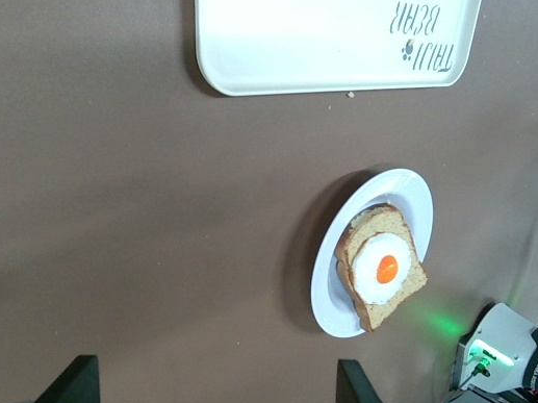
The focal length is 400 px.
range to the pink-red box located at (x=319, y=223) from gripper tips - Pink-red box not found.
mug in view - No.
plate (x, y) - (x=329, y=297)
